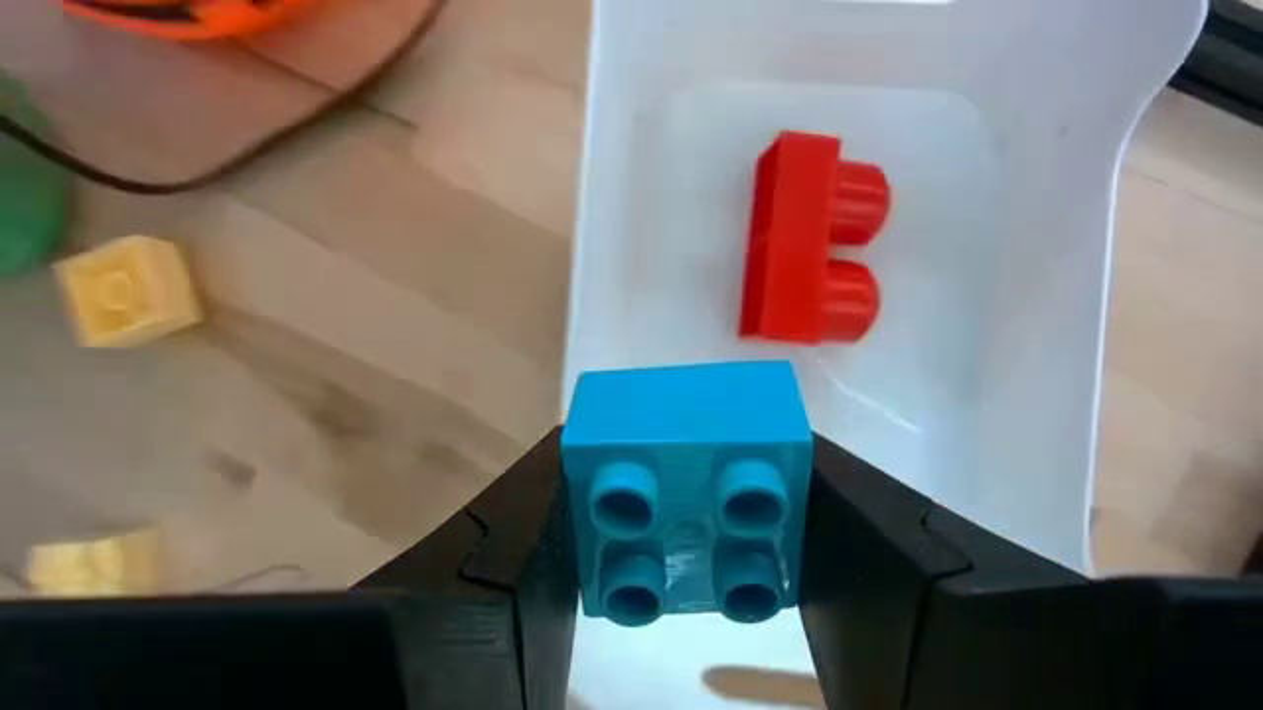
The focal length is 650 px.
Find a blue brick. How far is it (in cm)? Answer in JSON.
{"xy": [687, 488], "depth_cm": 8.3}
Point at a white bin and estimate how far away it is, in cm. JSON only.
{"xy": [1106, 235], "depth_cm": 22.1}
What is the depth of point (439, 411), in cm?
24.1
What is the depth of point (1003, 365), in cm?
22.3
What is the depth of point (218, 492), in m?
0.248
